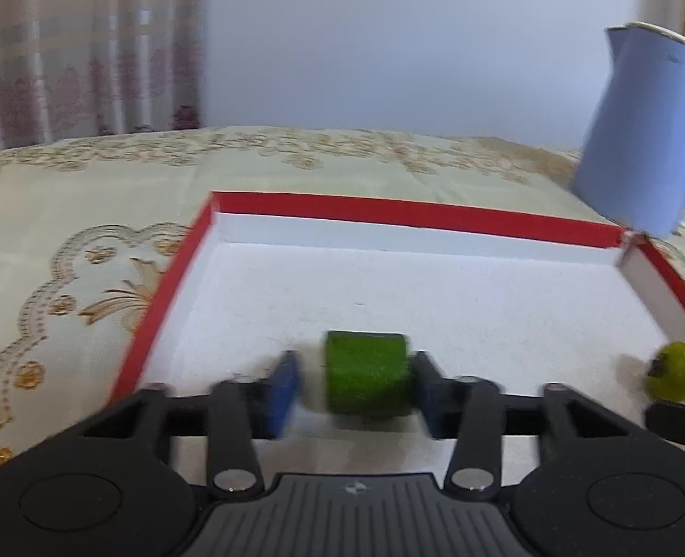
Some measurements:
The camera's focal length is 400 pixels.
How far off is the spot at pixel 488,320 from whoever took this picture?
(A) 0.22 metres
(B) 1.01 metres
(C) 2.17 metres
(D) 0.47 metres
A
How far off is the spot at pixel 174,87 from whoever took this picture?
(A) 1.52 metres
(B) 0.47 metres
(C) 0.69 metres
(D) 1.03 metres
D
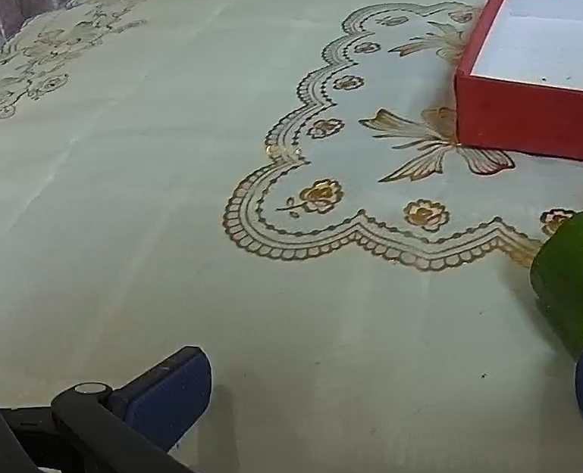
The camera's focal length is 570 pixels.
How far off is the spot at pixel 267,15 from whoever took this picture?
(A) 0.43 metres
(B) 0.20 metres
A
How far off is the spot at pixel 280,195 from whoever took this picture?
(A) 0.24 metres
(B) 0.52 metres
A
